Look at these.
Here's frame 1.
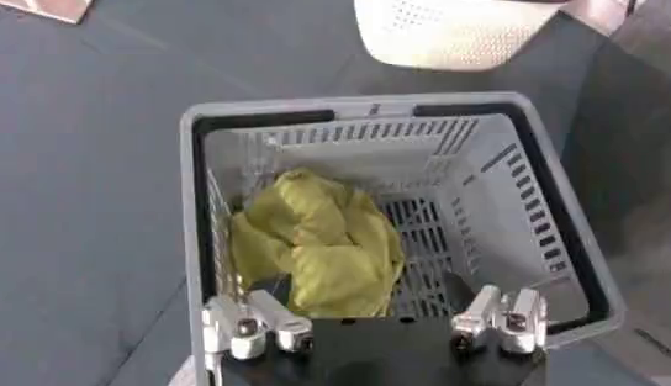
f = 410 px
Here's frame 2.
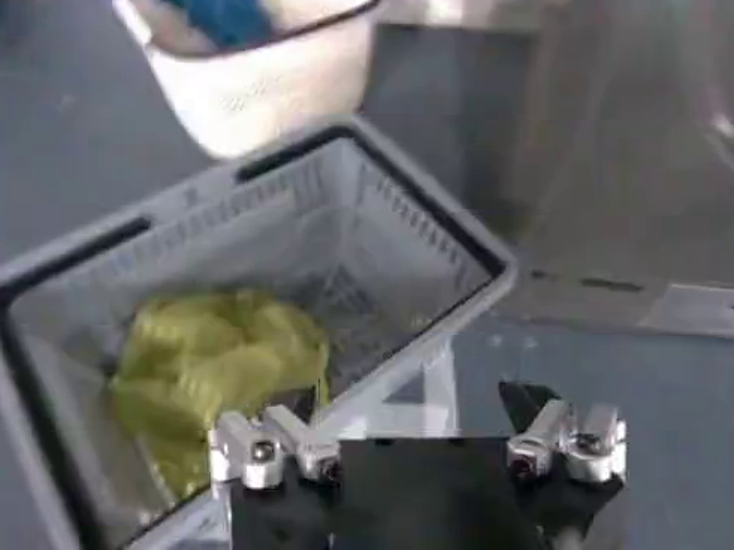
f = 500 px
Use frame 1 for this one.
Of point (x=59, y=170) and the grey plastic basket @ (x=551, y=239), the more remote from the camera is point (x=59, y=170).
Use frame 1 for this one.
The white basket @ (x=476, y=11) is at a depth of 69.1 centimetres.
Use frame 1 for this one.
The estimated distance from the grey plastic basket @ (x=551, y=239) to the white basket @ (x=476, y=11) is 42.3 centimetres.
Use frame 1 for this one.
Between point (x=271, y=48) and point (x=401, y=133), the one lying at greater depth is point (x=271, y=48).
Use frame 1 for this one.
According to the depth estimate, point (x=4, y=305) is 52.9 centimetres from the camera.
